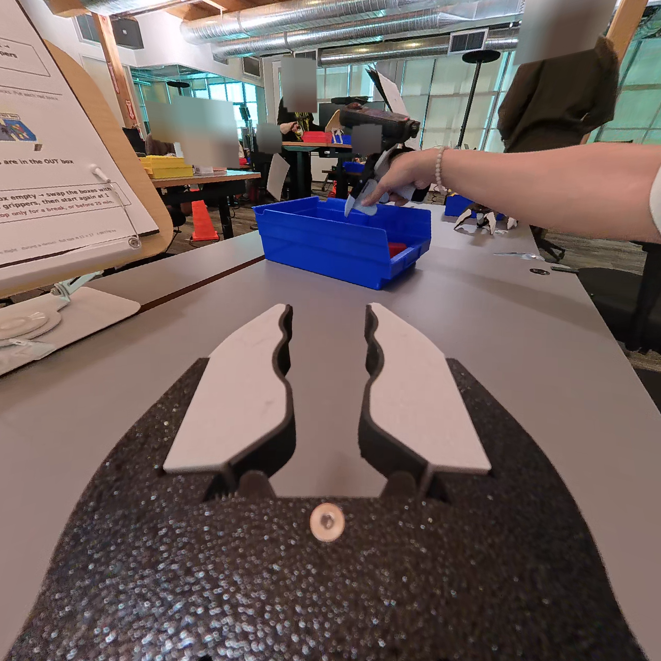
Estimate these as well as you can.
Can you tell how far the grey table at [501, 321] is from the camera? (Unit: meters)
0.396 meters

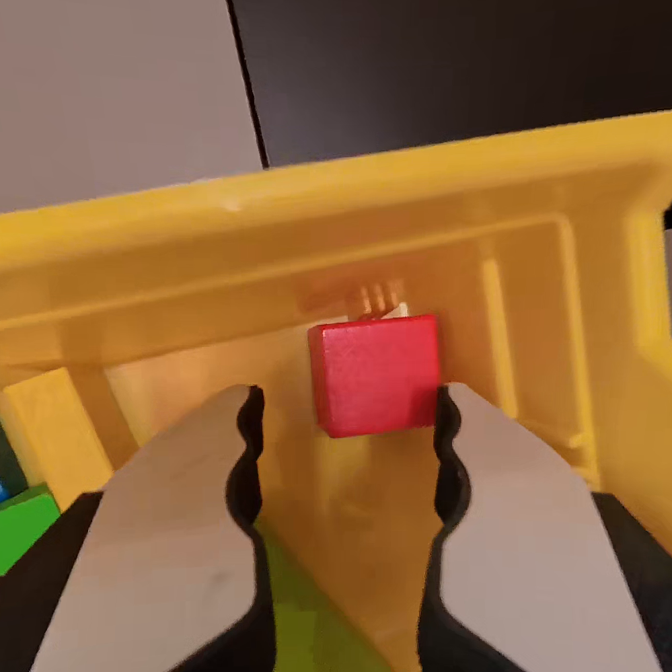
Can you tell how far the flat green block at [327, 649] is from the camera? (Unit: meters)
0.150 meters

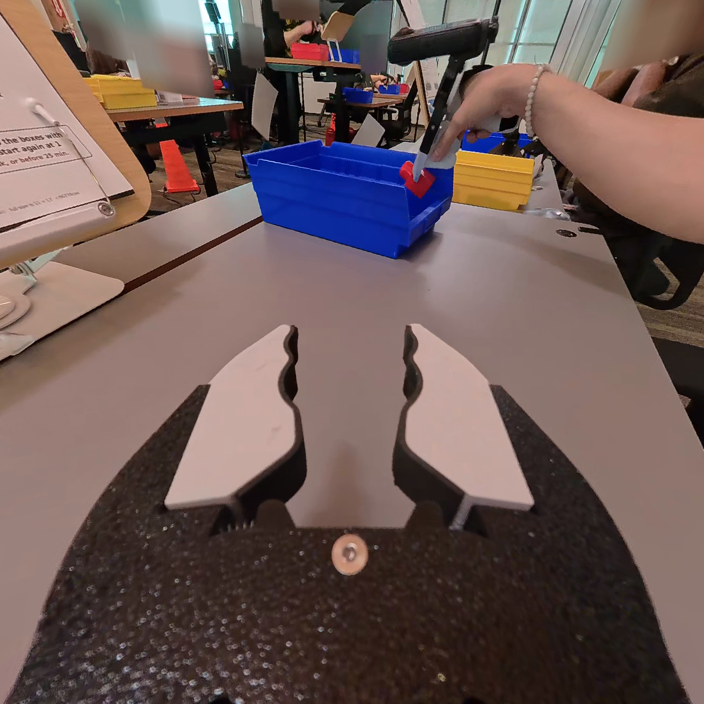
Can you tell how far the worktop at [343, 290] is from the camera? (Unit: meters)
0.382 meters

